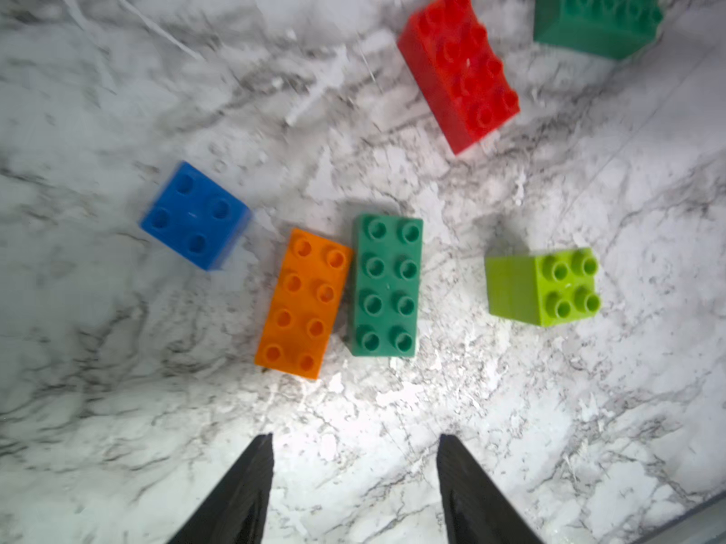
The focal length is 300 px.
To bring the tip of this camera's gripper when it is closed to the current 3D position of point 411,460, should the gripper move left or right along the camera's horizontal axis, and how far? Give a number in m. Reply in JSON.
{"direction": "right", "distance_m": 0.030}

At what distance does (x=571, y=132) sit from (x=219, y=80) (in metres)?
0.193

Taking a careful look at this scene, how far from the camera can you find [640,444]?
20.6 centimetres

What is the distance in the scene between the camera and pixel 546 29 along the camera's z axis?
170 mm

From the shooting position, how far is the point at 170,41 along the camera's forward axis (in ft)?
0.432

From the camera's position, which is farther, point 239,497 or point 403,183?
point 403,183

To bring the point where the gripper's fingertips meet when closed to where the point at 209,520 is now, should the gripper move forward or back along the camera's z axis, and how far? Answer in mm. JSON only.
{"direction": "back", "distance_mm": 35}

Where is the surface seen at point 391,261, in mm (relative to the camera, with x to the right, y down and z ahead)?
(13, -4, 141)

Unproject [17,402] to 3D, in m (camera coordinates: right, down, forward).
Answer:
(-0.147, 0.052, 0.122)

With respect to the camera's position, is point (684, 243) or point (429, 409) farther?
point (684, 243)

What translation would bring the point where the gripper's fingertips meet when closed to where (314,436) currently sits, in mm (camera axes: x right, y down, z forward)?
(-21, 27, 59)

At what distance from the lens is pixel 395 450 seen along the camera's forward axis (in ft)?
0.540

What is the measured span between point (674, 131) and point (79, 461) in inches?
14.56

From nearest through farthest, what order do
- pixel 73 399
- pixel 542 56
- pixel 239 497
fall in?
1. pixel 239 497
2. pixel 73 399
3. pixel 542 56

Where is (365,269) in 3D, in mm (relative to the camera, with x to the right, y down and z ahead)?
(1, -1, 135)

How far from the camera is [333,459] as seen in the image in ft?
0.513

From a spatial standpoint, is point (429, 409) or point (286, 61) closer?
point (286, 61)

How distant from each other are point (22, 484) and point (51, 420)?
28 mm

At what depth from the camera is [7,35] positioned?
0.118 metres

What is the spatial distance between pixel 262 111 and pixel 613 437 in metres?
0.275

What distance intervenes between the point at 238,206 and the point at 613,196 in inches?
8.52

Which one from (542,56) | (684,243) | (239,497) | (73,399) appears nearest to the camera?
(239,497)

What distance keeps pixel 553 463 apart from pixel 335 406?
0.468ft

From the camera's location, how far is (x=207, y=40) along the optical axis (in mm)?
135

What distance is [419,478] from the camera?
168mm

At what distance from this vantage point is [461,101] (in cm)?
14.8

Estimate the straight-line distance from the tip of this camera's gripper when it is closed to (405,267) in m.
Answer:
0.076
